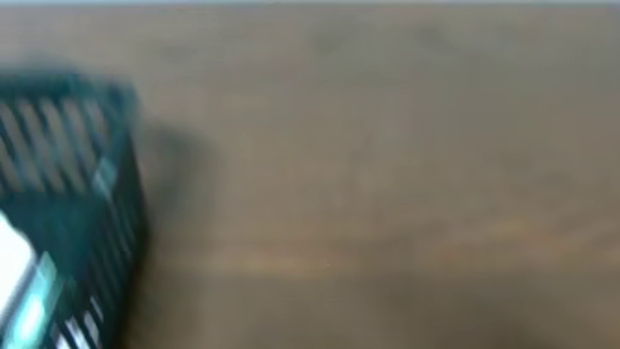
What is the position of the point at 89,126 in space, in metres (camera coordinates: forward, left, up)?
(0.367, 0.124, 0.026)

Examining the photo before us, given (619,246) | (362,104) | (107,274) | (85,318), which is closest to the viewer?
(85,318)

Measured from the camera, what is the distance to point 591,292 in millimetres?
325

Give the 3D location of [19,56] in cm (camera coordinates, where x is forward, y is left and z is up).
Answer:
(53.6, 23.5, 9.5)

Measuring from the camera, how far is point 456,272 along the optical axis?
1.124 ft

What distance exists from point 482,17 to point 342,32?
0.135 metres

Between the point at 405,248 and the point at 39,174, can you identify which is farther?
the point at 39,174

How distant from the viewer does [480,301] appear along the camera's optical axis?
326 millimetres

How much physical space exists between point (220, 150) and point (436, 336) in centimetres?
20.7

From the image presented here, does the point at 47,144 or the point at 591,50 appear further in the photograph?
the point at 591,50

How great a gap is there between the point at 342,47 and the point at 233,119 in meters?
0.128

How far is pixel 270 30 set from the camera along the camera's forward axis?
554 millimetres

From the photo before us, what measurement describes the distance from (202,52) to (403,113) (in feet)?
0.605

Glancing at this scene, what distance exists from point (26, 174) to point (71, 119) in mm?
52

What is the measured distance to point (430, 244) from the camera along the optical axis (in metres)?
0.360

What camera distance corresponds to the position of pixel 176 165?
16.79 inches

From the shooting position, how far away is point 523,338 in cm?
30.6

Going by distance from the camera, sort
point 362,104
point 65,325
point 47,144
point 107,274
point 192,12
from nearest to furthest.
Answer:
point 65,325, point 107,274, point 47,144, point 362,104, point 192,12

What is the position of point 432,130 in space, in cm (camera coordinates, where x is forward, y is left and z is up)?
(44.1, -9.2, 3.3)

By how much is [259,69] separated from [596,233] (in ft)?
0.965

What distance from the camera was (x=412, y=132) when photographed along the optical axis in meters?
0.440

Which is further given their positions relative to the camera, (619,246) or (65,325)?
(619,246)

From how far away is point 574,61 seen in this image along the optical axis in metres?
0.500
